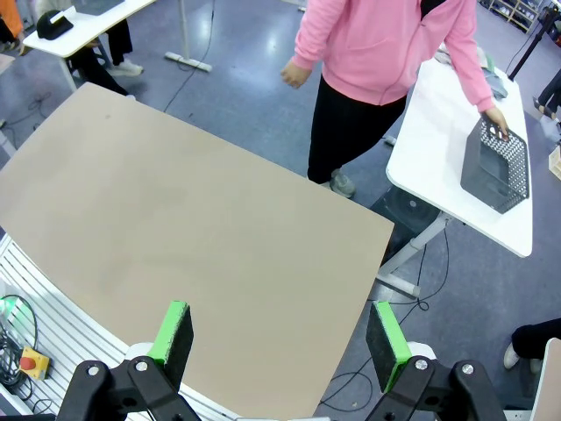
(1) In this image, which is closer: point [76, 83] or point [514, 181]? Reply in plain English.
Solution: Between point [76, 83] and point [514, 181], the one closer to the camera is point [514, 181].
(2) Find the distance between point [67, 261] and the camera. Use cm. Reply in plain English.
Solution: From the viewpoint of this photo, point [67, 261] is 68 cm away.
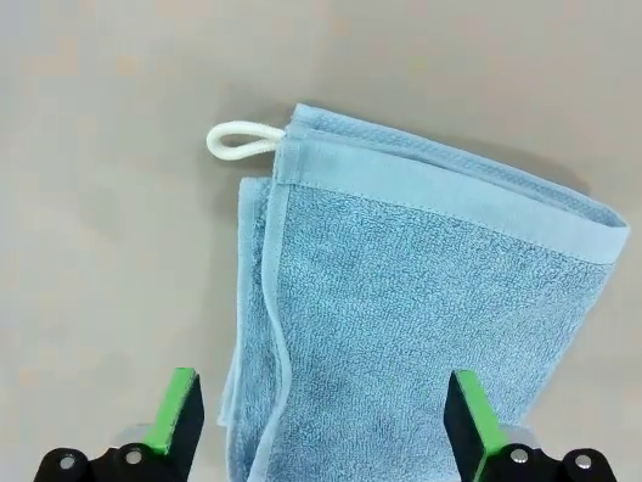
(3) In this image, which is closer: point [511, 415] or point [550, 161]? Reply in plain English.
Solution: Between point [511, 415] and point [550, 161], the one closer to the camera is point [550, 161].
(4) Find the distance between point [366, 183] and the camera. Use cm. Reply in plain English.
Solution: From the viewpoint of this photo, point [366, 183] is 17 cm away.
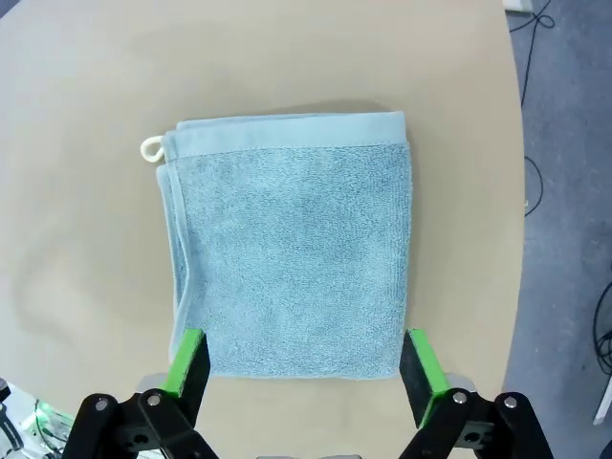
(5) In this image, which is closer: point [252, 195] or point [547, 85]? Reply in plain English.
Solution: Between point [252, 195] and point [547, 85], the one closer to the camera is point [252, 195].
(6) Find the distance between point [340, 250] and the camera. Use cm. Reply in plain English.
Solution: From the viewpoint of this photo, point [340, 250] is 22 cm away.
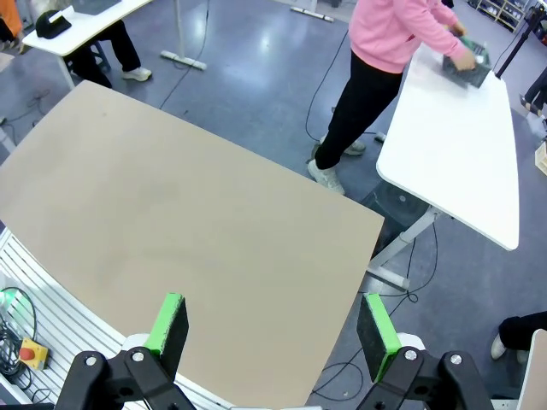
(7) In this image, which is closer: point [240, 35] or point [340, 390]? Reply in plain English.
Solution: Between point [240, 35] and point [340, 390], the one closer to the camera is point [340, 390].
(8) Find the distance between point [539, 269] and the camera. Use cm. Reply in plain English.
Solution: From the viewpoint of this photo, point [539, 269] is 177 cm away.
